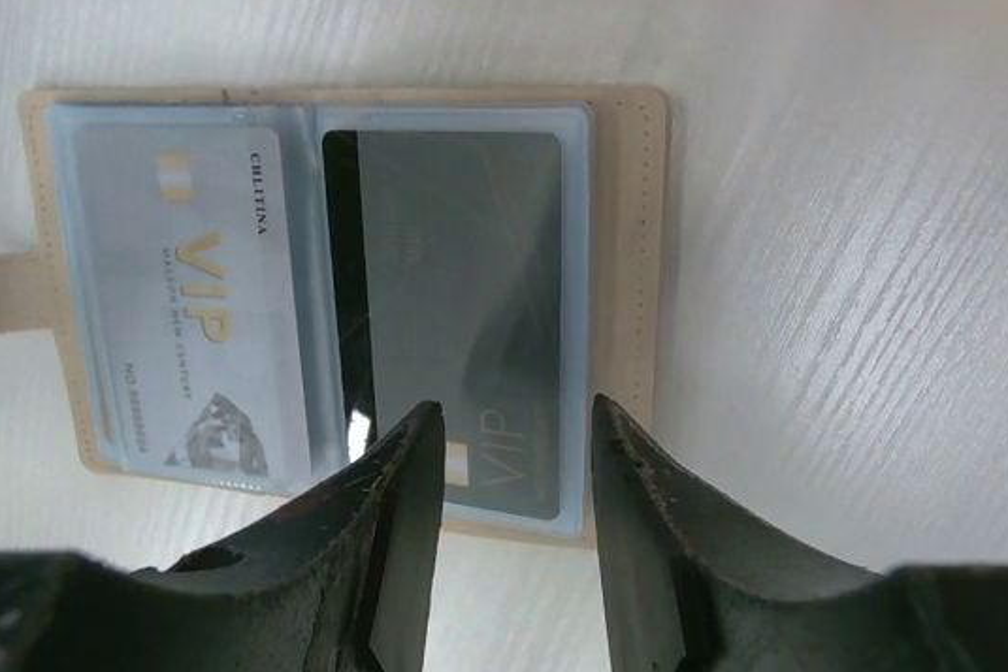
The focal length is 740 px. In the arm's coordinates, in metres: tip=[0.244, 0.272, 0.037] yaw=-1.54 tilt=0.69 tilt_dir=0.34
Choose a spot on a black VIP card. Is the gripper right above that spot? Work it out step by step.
Black VIP card: pixel (449, 302)
Spot straight below the gripper: (537, 391)
Offset right in the image: about -0.019 m
Offset up in the image: about 0.020 m
Image right, in the arm's axes = (cos(yaw), sin(yaw)) = (cos(-1.54), sin(-1.54)) = (0.031, -1.000)
Image up, in the arm's axes = (-sin(yaw), cos(yaw)) = (1.000, 0.031)
Move = offset right * image right + offset up * image up = -0.019 * (0.031, -1.000) + 0.020 * (1.000, 0.031) = (0.019, 0.020) m
New position = tip + move = (0.244, 0.272) + (0.019, 0.020) = (0.263, 0.292) m
Distance to move = sqrt(0.019^2 + 0.020^2) = 0.028 m
Lined up (within 0.02 m)? 0.028 >= 0.02, so no
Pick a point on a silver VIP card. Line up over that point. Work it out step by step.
Silver VIP card: pixel (191, 302)
Spot straight below the gripper: (537, 391)
Offset right in the image: about -0.090 m
Offset up in the image: about 0.015 m
Image right, in the arm's axes = (cos(yaw), sin(yaw)) = (cos(-1.54), sin(-1.54)) = (0.031, -1.000)
Image up, in the arm's axes = (-sin(yaw), cos(yaw)) = (1.000, 0.031)
Move = offset right * image right + offset up * image up = -0.090 * (0.031, -1.000) + 0.015 * (1.000, 0.031) = (0.012, 0.090) m
New position = tip + move = (0.244, 0.272) + (0.012, 0.090) = (0.256, 0.362) m
Distance to move = sqrt(0.012^2 + 0.090^2) = 0.091 m
Lined up before moving (within 0.02 m)? 0.091 >= 0.02, so no
